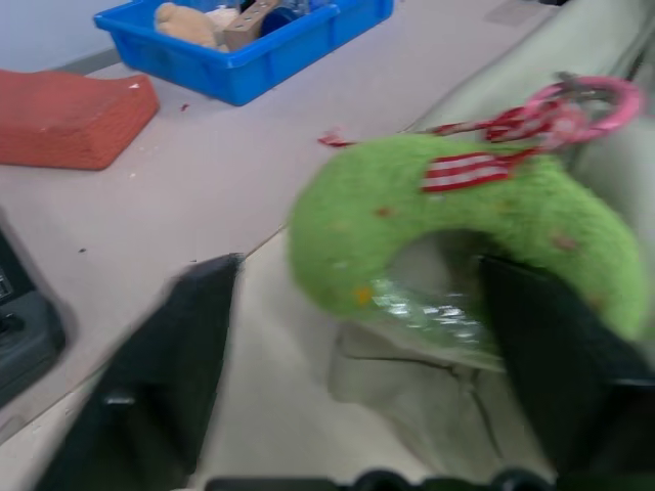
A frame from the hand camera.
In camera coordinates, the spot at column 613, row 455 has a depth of 6.5 centimeters.
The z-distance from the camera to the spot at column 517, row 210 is 8.7 centimeters.
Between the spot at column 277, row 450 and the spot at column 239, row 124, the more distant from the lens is the spot at column 239, row 124.
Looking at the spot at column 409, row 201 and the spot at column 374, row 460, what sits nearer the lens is the spot at column 409, row 201.
